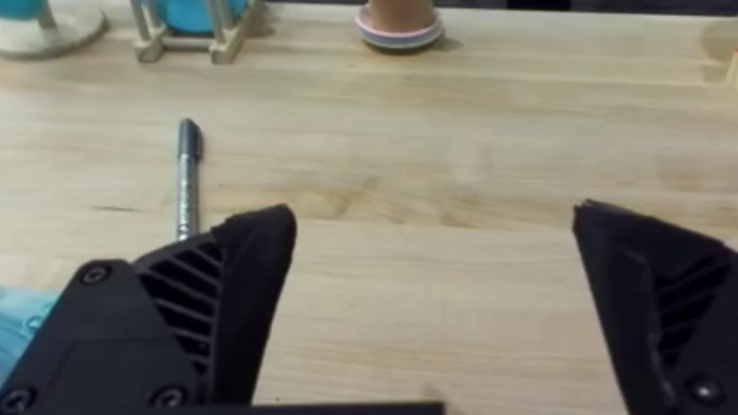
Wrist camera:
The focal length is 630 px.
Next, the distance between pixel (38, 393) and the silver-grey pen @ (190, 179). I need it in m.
0.332 m

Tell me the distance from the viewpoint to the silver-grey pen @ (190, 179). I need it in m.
0.441 m

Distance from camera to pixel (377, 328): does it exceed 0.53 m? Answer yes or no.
no

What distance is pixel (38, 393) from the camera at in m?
0.119 m

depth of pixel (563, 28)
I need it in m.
0.587 m

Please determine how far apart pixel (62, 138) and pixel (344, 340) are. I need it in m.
0.294 m

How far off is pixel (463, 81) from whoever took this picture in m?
0.526 m

